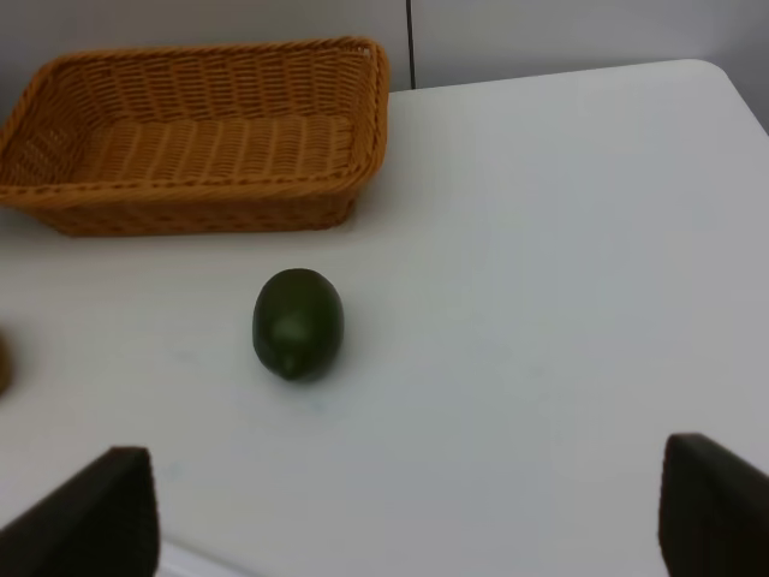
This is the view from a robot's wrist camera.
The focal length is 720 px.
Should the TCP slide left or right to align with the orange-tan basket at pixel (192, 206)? Left
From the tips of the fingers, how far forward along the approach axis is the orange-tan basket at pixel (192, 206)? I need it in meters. 0.387 m
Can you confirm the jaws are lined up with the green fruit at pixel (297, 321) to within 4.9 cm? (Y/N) N
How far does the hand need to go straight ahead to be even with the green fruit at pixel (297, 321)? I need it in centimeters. 27.9 cm
